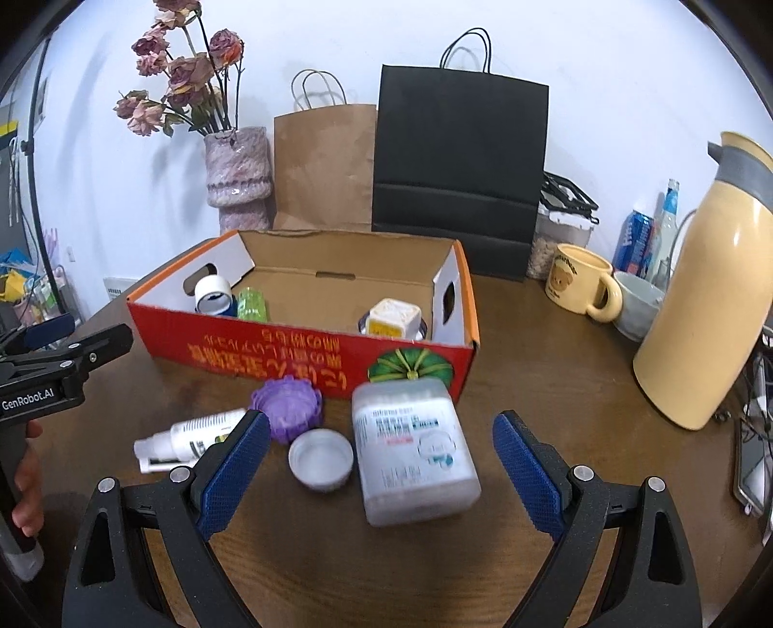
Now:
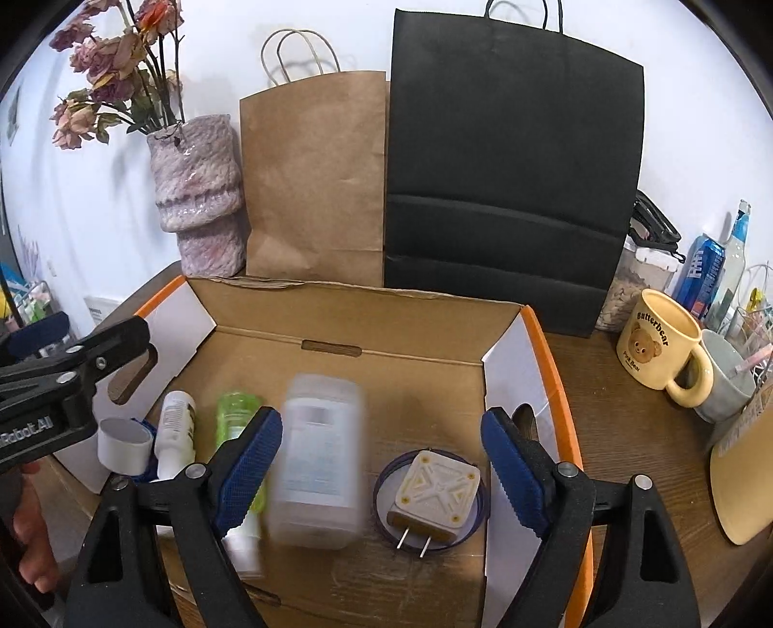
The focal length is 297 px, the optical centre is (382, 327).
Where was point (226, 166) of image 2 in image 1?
[263, 164]
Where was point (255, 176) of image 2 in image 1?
[283, 172]
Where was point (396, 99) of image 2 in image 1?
[381, 123]
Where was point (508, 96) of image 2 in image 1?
[449, 119]
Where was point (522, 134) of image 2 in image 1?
[458, 143]
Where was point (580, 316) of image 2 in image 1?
[511, 264]
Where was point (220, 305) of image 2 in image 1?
[260, 250]
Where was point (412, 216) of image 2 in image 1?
[389, 197]
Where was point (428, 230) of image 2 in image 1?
[400, 206]
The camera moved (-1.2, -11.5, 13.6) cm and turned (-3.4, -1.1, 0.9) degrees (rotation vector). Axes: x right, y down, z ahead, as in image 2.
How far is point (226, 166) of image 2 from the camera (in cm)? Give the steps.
In image 1: (263, 164)
Lens distortion: too large to triangulate
Depth by eye ≈ 30.8 cm
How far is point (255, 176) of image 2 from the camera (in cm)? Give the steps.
In image 1: (283, 172)
Lens distortion: too large to triangulate
Depth by eye ≈ 32.8 cm
